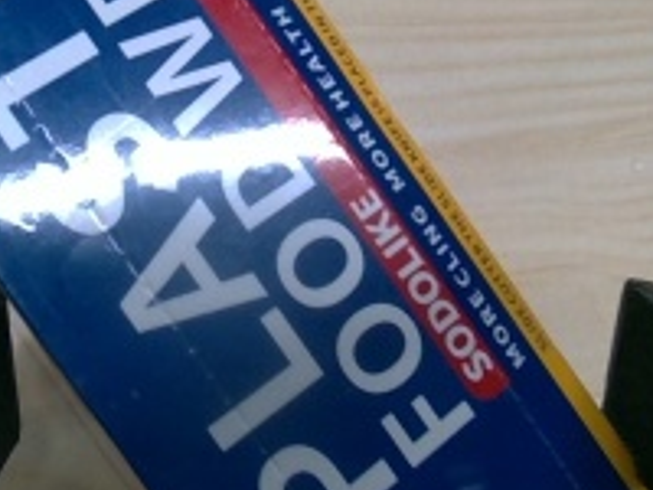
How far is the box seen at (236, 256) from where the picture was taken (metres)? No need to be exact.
around 0.07 metres
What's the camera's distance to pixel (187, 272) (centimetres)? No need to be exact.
around 7 centimetres
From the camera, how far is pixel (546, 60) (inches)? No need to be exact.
around 7 inches
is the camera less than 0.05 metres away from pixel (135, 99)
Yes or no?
no
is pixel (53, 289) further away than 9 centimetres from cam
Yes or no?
no
